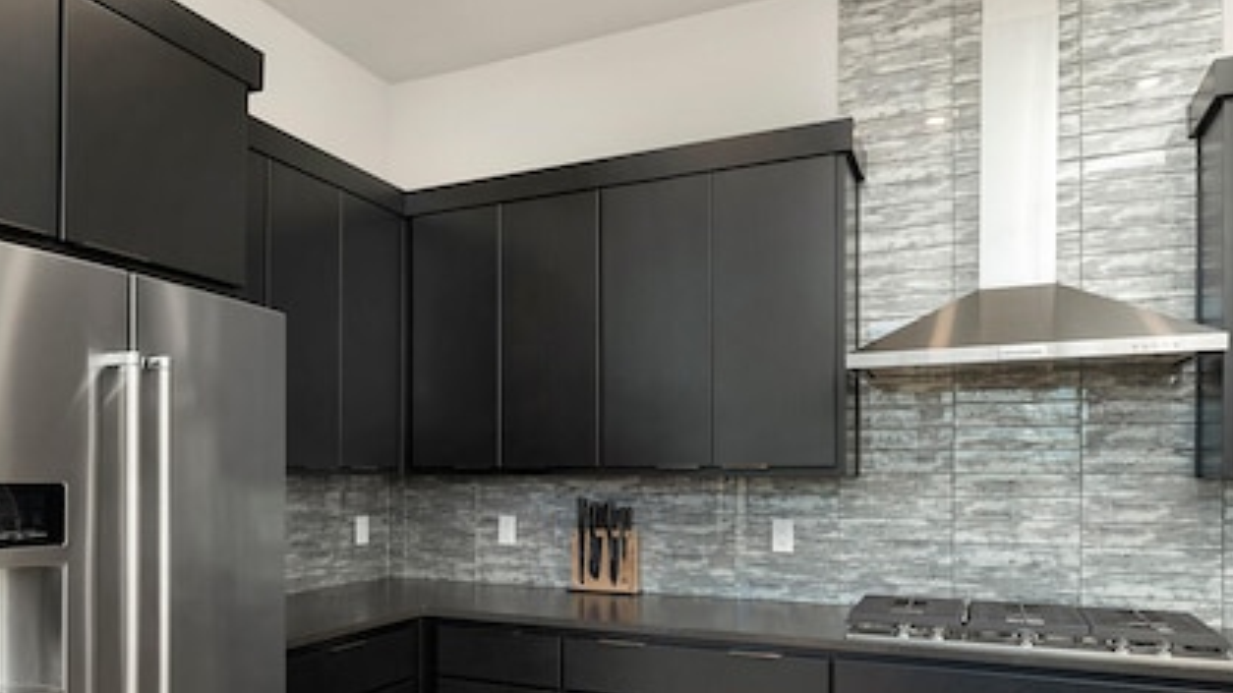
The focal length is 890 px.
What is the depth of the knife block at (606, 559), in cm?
339.8
